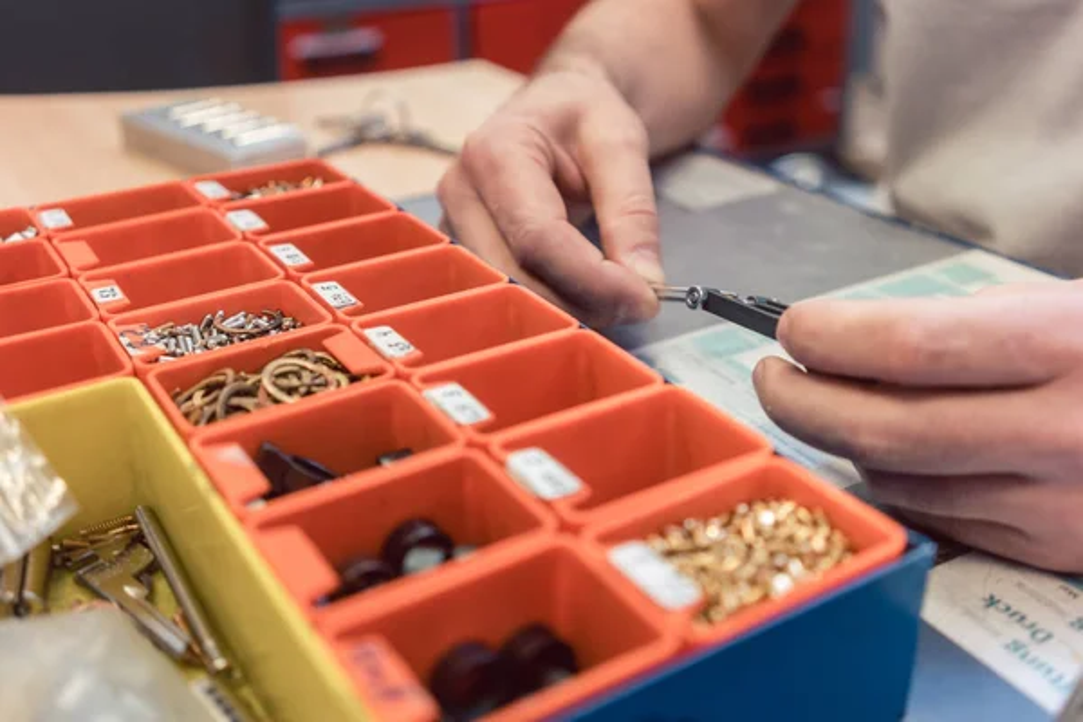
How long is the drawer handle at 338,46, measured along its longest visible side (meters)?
0.1 m
